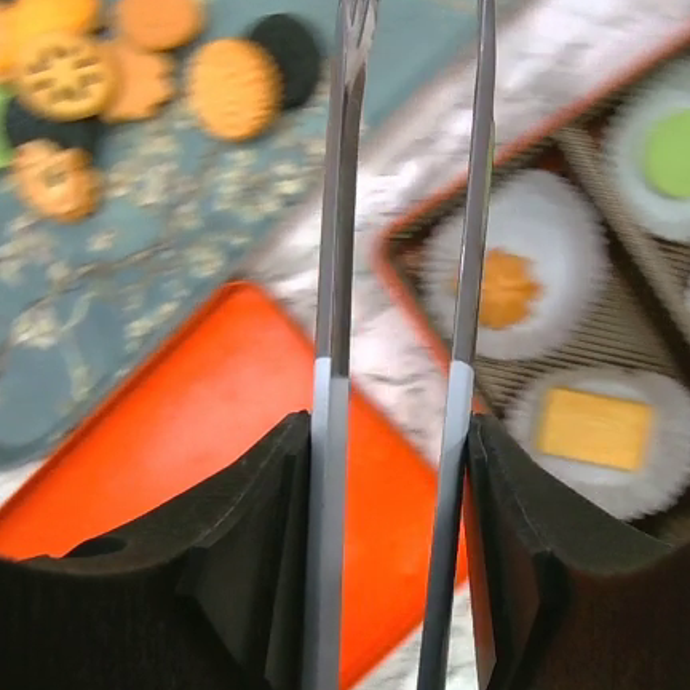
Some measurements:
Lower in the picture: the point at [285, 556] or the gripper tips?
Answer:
the point at [285, 556]
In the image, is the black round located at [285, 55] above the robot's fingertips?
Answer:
yes
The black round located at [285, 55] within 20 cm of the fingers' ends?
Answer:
no
